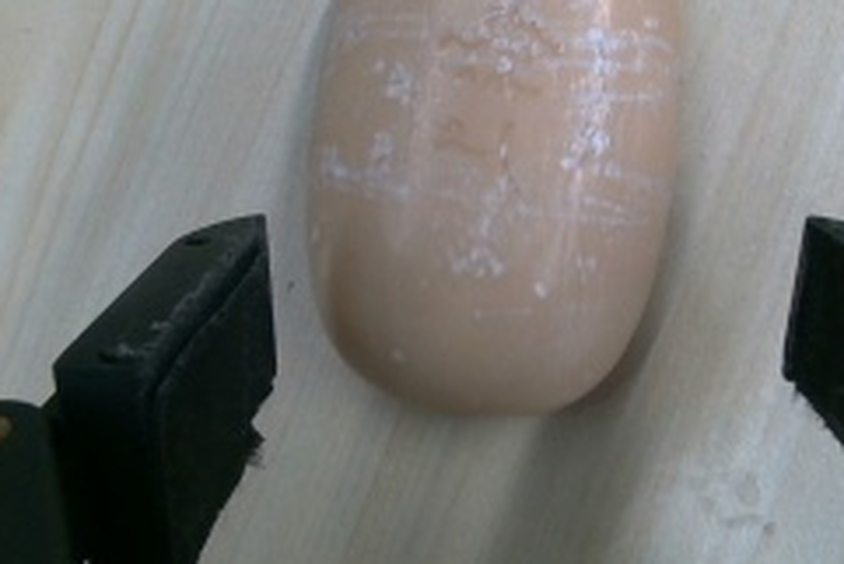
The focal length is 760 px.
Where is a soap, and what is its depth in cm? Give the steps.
Location: (495, 169)
Edges: (314, 124), (675, 142)
Size in the image = sqrt((675 - 314)^2 + (142 - 124)^2) = 361 px
True size ≈ 5.6 cm
Distance = focal length * true size / size in the image = 760 * 5.6 / 361 = 11.8 cm
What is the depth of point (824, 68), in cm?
13.6
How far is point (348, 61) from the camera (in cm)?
11.8
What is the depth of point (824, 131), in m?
0.14
